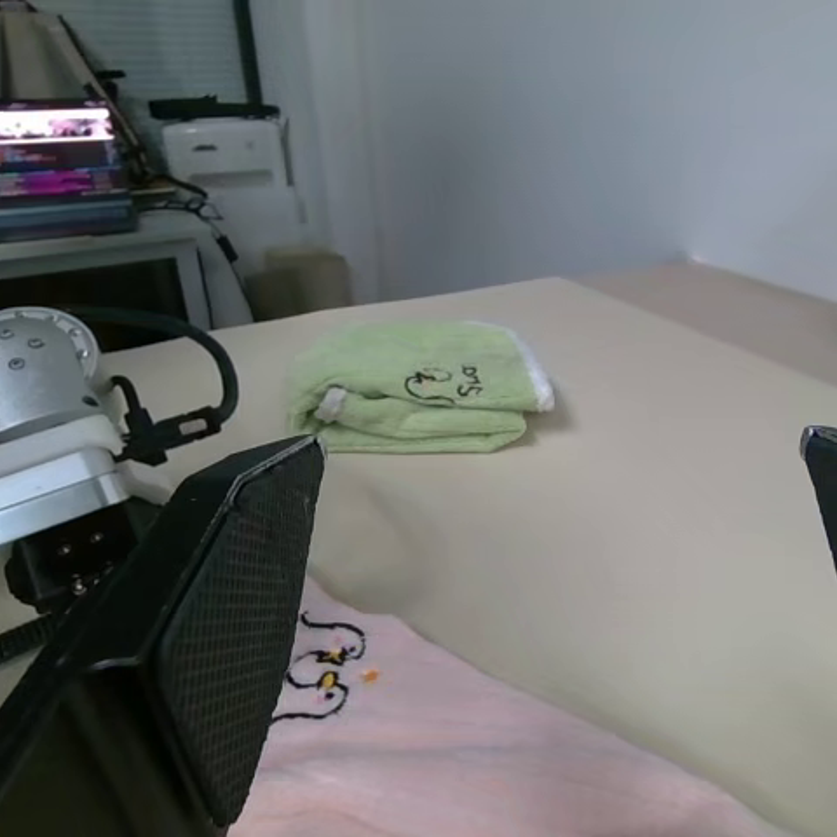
the depth move for the green towel located at 407,387 to reach the cloth located at 394,741, relative to the camera, is closer
The green towel located at 407,387 is the target; the vertical direction the cloth located at 394,741 needs to travel in the image is up.
